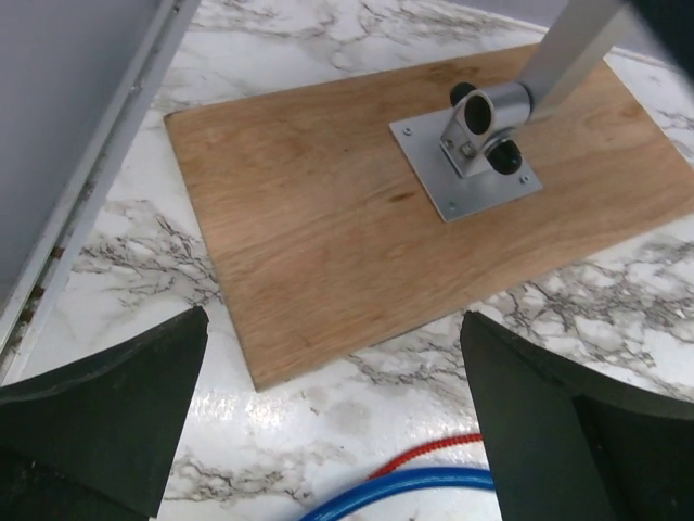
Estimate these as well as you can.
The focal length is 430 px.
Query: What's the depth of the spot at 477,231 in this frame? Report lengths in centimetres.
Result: 33.0 centimetres
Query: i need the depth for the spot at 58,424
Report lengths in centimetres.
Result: 7.6 centimetres
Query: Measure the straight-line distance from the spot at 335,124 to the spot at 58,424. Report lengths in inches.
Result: 12.3 inches
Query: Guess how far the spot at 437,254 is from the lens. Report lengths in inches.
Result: 12.4 inches
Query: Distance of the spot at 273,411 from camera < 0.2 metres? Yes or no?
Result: No
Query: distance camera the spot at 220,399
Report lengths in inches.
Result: 10.4 inches
